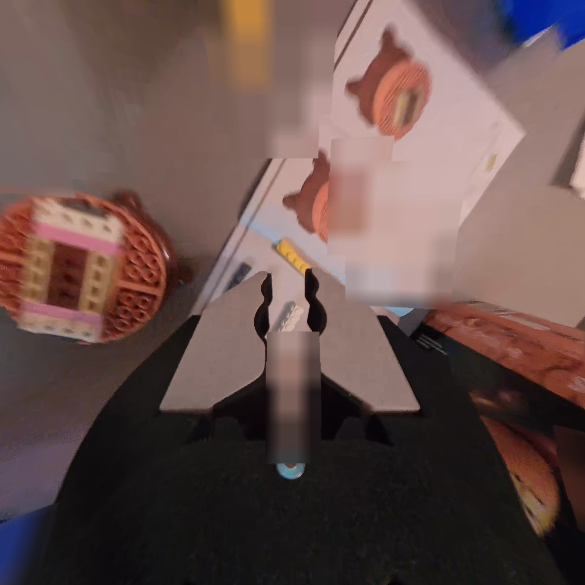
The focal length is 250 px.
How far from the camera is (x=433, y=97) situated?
0.194 metres

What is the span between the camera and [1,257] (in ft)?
0.388

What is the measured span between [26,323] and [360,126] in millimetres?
242

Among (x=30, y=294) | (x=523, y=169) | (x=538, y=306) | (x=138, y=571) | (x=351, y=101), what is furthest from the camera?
(x=538, y=306)

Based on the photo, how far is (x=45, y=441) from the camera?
203 millimetres

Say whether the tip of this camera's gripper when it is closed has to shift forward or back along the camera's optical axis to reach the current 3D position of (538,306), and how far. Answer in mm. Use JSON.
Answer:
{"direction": "forward", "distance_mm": 135}

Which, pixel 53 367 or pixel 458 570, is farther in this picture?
pixel 53 367

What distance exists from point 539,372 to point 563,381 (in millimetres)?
11

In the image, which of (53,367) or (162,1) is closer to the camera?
(162,1)

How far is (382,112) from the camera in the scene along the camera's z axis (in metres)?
0.190

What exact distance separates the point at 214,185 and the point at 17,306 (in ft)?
0.430

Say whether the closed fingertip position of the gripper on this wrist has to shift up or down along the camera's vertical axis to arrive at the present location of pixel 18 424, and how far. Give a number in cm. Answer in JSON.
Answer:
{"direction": "down", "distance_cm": 11.5}

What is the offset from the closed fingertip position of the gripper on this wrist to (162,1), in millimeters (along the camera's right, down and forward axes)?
(-77, -165, 5)

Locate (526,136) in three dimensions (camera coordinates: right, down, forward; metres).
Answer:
(0.210, -0.139, 0.220)

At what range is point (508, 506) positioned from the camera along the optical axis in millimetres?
47

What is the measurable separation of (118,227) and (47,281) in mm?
41

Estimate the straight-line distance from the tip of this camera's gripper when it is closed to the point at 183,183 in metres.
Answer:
0.107

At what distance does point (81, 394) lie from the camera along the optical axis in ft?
0.652

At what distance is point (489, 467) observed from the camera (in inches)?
2.05

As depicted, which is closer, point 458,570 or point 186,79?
point 458,570

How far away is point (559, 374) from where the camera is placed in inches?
5.79

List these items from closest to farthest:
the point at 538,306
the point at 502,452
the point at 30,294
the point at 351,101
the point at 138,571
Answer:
1. the point at 138,571
2. the point at 30,294
3. the point at 502,452
4. the point at 351,101
5. the point at 538,306

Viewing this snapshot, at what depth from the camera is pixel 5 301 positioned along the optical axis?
12.5 cm

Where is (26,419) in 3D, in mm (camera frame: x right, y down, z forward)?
(-212, 101, 195)

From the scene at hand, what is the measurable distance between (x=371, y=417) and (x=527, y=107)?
0.306 metres

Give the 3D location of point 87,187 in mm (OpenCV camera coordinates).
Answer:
(-137, -70, 164)

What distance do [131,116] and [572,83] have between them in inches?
14.18
